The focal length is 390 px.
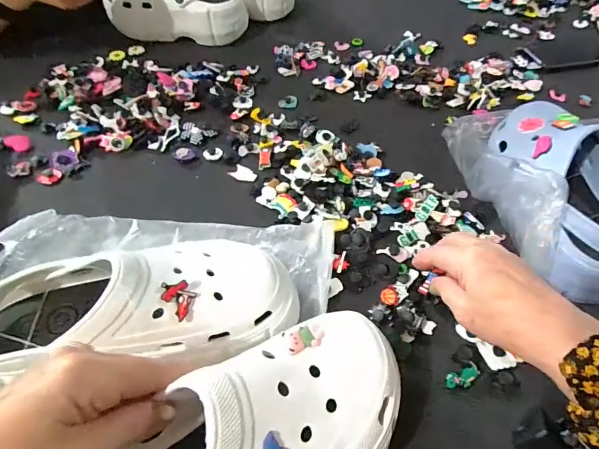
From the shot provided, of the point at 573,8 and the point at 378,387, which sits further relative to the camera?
the point at 573,8

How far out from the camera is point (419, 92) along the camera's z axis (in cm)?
59.2

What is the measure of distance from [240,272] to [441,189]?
0.280 metres

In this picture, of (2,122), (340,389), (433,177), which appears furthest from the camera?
(2,122)

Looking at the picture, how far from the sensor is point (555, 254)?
1.093 feet

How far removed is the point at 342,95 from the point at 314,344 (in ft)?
1.467

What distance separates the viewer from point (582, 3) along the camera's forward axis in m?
0.789

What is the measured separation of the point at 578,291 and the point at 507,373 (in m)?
0.101

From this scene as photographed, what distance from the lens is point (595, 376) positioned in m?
0.215

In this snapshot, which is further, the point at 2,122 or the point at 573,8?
the point at 573,8

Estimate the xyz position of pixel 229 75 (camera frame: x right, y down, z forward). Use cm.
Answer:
(-10.9, -23.9, 63.7)

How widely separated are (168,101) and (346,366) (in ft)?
1.573

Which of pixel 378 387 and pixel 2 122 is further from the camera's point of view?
pixel 2 122

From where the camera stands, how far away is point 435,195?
17.05 inches

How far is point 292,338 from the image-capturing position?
267mm

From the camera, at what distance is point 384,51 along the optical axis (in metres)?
0.671

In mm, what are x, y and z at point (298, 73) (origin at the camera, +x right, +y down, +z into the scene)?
(1, -255, 656)

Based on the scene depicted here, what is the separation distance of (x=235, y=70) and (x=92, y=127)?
228 millimetres

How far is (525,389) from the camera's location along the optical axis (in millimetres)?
310

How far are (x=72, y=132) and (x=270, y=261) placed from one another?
0.391 metres

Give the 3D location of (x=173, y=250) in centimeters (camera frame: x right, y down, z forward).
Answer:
(-10.3, 2.1, 34.0)

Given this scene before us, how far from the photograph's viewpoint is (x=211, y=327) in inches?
12.12

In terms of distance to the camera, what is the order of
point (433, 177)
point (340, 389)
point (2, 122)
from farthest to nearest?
point (2, 122)
point (433, 177)
point (340, 389)
